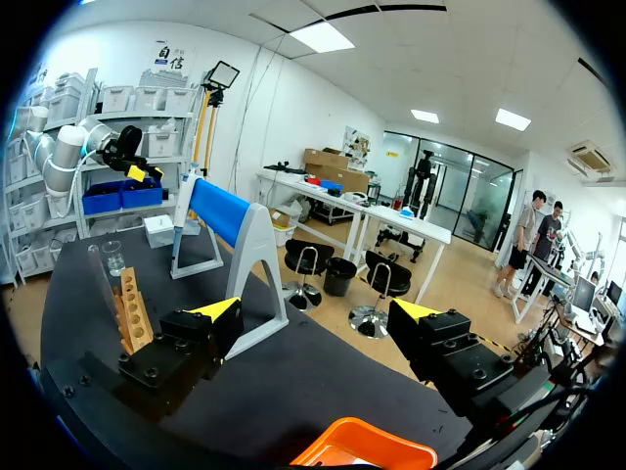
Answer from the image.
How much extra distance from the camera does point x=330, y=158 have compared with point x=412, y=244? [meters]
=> 0.67
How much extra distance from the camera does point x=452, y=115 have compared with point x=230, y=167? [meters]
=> 0.48
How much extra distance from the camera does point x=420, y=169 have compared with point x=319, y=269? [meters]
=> 1.24
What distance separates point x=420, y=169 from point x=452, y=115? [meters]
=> 1.85
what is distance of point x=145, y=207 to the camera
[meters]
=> 1.35
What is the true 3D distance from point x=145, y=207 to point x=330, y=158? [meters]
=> 2.94
